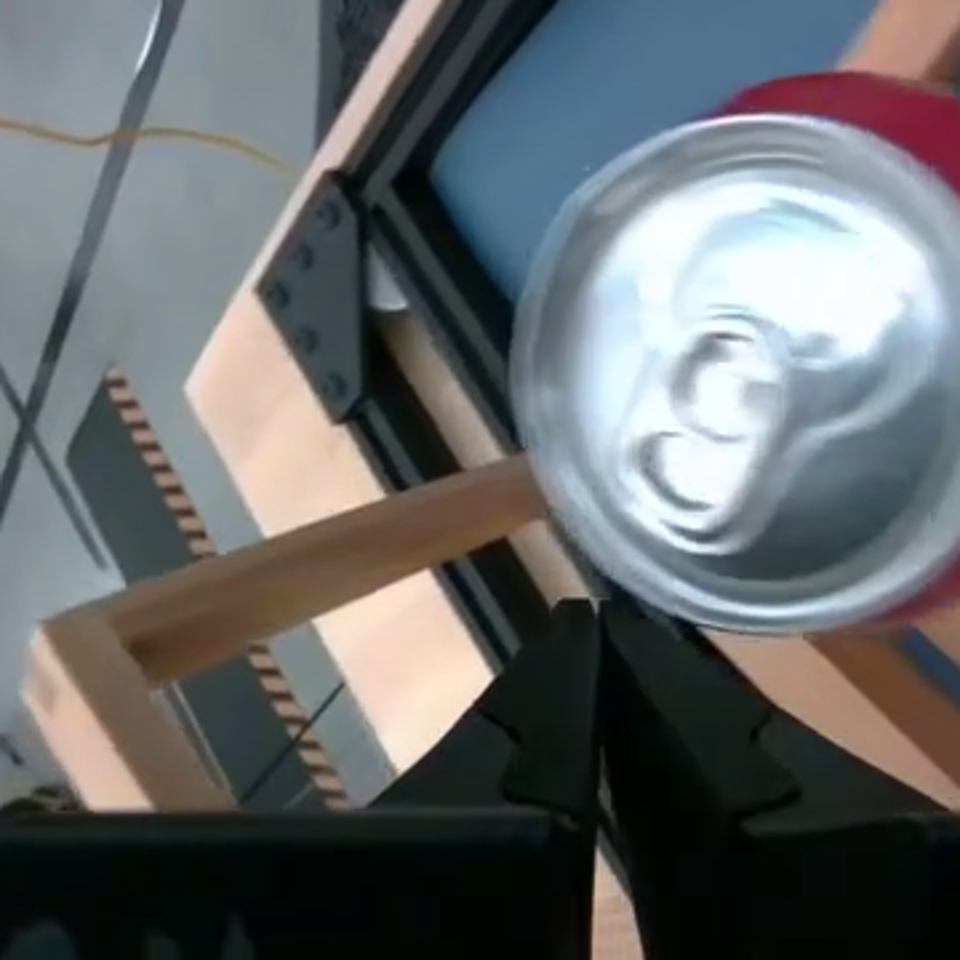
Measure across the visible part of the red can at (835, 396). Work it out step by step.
Actual size ~ 5.7 cm
Edges: (701, 121), (937, 606)
Apparent size = sqrt((937 - 701)**2 + (606 - 121)**2) = 539 px
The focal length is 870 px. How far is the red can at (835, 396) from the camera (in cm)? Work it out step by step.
Depth = focal length * actual size / apparent size = 870 * 5.7 / 539 = 9.2 cm
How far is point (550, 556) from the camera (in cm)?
28.0
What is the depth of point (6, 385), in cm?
257.7
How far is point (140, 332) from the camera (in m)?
2.036
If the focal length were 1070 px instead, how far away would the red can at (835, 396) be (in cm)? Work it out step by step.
Depth = focal length * actual size / apparent size = 1070 * 5.7 / 539 = 11.3 cm
